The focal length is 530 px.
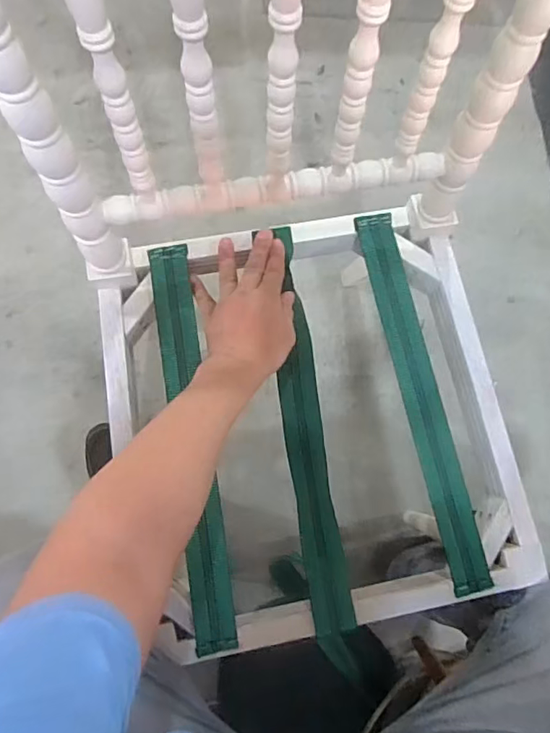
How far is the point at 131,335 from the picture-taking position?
62.6cm

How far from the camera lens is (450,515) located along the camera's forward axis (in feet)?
1.926

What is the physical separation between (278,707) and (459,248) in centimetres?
95.1

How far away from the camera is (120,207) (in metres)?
0.526

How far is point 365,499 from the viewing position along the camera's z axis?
1030 mm

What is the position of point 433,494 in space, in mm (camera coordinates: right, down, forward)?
(182, 149, 594)

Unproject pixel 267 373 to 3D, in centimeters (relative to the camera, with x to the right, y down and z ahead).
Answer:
(-0.7, 0.8, 54.1)

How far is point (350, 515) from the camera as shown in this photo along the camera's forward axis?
1.028 metres

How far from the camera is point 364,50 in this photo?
1.323ft

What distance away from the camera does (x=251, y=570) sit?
3.318ft

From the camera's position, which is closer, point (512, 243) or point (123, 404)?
point (123, 404)

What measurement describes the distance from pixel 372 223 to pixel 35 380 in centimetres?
69.8

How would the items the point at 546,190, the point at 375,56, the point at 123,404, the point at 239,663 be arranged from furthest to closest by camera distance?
the point at 546,190
the point at 239,663
the point at 123,404
the point at 375,56

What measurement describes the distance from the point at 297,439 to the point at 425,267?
0.857ft

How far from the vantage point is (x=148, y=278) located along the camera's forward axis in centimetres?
62.5

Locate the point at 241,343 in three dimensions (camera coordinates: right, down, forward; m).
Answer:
(-0.033, -0.022, 0.539)

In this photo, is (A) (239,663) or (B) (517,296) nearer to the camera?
(A) (239,663)

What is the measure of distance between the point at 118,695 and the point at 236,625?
0.303 metres

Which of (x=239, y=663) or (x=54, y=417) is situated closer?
(x=239, y=663)

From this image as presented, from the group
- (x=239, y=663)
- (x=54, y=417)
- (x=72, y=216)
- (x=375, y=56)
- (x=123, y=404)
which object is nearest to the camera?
(x=375, y=56)

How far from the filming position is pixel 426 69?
17.05 inches

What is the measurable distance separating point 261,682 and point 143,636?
2.060ft

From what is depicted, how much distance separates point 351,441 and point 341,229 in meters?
0.515
